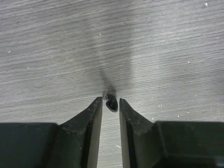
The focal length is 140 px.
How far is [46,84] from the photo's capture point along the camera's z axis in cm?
15.4

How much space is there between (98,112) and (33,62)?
88 mm

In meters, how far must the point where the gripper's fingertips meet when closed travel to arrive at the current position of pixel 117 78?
0.025

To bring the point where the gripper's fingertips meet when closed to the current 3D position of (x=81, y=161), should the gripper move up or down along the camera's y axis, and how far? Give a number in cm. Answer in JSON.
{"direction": "down", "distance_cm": 2.0}

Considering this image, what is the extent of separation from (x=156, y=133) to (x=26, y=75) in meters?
0.154

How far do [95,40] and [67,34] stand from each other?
2.6 centimetres

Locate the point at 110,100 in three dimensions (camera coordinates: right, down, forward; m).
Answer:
(-0.002, 0.019, 0.165)

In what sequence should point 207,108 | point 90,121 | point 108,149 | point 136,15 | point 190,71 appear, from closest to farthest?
1. point 90,121
2. point 136,15
3. point 190,71
4. point 207,108
5. point 108,149

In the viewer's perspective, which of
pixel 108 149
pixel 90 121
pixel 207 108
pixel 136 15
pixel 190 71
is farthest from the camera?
pixel 108 149

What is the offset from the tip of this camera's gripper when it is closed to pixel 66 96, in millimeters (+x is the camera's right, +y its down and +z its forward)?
(-52, -2, 14)

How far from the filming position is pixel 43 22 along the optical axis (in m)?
0.121

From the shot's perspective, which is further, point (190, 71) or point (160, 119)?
point (160, 119)

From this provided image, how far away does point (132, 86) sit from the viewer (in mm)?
158

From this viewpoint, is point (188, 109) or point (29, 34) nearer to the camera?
point (29, 34)

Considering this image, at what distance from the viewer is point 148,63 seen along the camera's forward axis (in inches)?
5.67

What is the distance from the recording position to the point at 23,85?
6.08 inches

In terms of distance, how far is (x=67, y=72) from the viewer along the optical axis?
0.483ft

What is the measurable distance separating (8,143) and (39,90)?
0.461ft

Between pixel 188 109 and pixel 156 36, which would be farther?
pixel 188 109

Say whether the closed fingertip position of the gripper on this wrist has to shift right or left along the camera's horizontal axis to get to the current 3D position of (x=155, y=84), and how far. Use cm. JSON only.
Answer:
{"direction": "right", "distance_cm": 5.2}

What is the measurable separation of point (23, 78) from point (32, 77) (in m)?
0.011

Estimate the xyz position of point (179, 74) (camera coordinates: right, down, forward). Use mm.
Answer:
(75, -12, 151)

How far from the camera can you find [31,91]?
0.159 metres

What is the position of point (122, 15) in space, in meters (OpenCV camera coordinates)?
(0.009, -0.061, 0.120)

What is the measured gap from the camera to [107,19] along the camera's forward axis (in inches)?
4.79

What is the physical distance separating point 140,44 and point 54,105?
0.407ft

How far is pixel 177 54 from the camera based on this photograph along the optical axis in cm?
14.0
